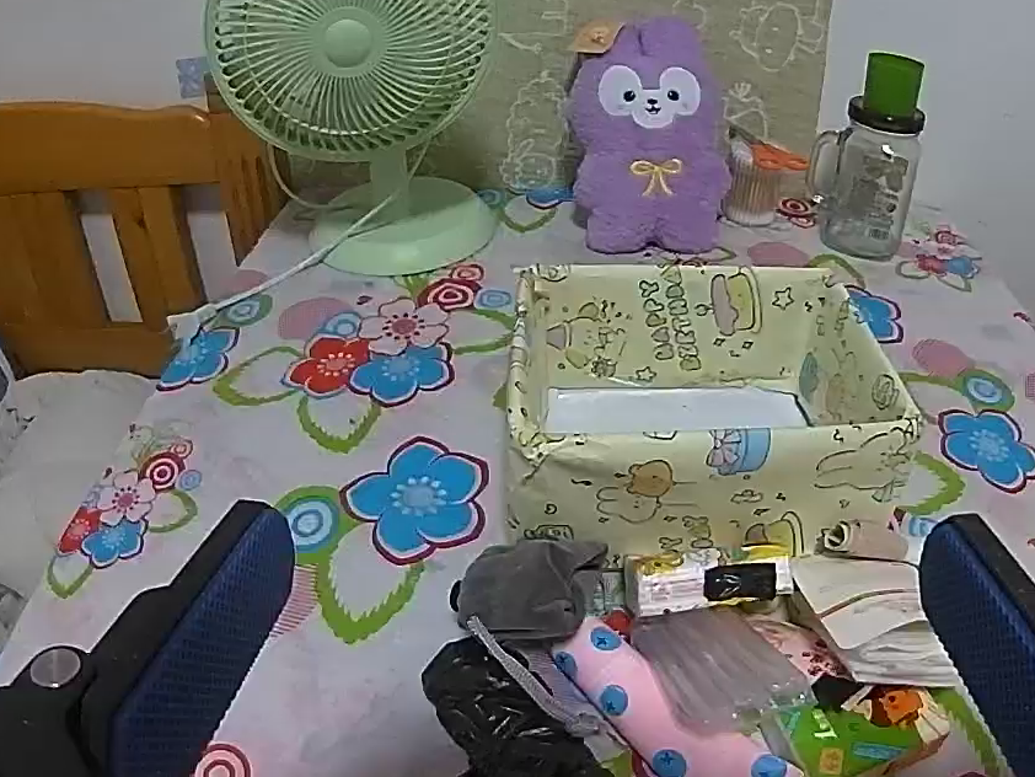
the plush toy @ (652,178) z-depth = 64.7 cm.
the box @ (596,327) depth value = 46.4 cm.
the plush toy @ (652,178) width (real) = 12.6 cm.
